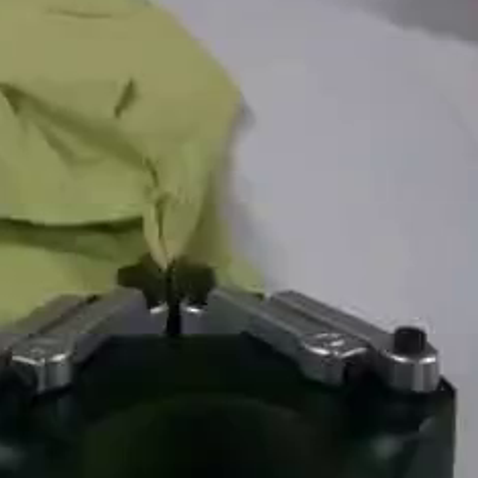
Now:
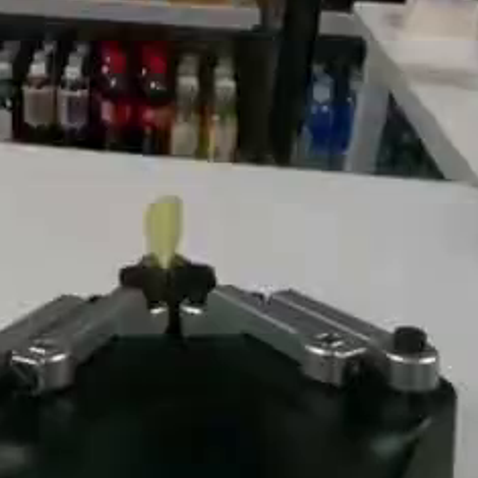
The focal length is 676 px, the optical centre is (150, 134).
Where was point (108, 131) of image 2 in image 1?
out of view
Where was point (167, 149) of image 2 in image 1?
out of view
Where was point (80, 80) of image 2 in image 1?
out of view
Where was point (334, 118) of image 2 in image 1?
out of view
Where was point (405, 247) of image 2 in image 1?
out of view
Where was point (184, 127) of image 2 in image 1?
out of view
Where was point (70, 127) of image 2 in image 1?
out of view
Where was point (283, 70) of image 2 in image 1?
out of view
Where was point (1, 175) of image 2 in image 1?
out of view
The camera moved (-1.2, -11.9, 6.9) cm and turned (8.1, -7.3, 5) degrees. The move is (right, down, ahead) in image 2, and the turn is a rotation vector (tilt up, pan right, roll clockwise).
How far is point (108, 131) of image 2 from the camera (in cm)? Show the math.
Match in image 1: out of view, so can't triangulate
Depth ~ 130.2 cm
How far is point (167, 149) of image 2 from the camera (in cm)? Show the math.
Match in image 1: out of view, so can't triangulate
Depth ~ 131.5 cm
